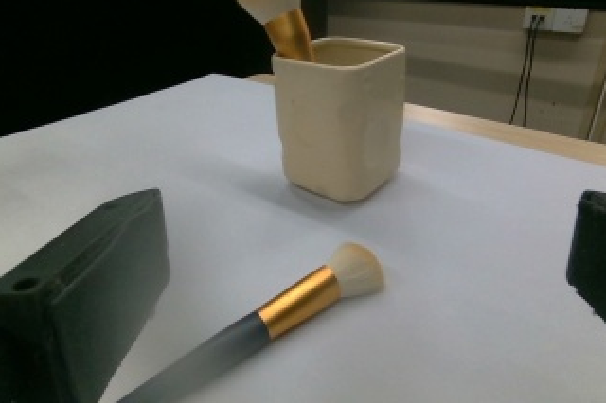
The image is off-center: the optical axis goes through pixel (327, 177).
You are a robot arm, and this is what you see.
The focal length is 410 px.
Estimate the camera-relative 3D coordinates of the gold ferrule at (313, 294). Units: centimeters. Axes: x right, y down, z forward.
(-0.8, 6.4, 22.2)

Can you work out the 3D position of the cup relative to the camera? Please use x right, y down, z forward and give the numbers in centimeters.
(0.9, -5.6, 27.0)

